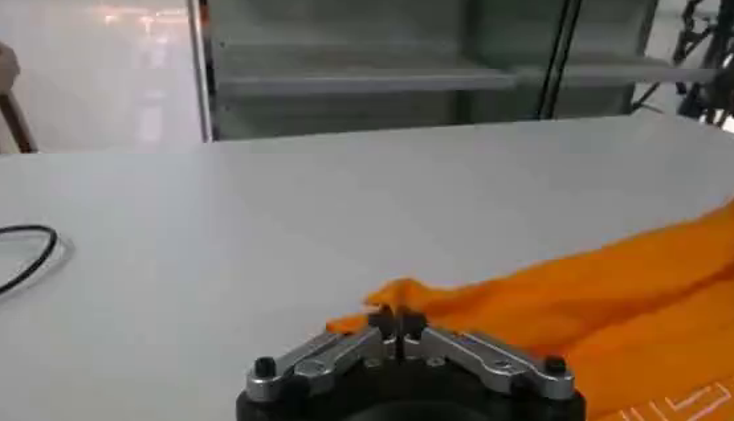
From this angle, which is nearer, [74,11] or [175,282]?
[175,282]

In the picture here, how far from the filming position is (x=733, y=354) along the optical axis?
0.923ft

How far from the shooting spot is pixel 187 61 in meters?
1.49

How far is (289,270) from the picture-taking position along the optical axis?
333mm

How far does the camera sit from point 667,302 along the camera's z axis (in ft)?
1.05

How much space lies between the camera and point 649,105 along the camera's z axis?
7.085ft

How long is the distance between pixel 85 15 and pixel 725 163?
1.66m

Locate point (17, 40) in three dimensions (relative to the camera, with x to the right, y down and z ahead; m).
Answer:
(-1.065, -0.520, 1.332)

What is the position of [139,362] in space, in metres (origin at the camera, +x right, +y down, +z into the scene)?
(-0.130, 0.087, 0.249)

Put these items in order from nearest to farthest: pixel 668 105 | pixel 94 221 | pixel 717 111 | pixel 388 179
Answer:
pixel 94 221, pixel 388 179, pixel 717 111, pixel 668 105

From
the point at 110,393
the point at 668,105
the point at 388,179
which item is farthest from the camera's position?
the point at 668,105

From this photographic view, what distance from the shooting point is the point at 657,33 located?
1.98 m

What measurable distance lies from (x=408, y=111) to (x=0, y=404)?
1.53 m

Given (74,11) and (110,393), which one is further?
(74,11)

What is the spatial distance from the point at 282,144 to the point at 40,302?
322mm

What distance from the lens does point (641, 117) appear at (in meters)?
0.80

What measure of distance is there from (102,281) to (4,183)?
0.21m

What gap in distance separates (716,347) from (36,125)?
180.7 centimetres

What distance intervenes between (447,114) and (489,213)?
1336 millimetres

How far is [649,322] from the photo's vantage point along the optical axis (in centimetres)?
30.2

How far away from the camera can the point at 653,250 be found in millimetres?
376

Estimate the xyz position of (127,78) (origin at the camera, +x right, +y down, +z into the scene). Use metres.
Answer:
(-0.806, -0.444, 1.470)

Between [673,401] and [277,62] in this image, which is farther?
[277,62]
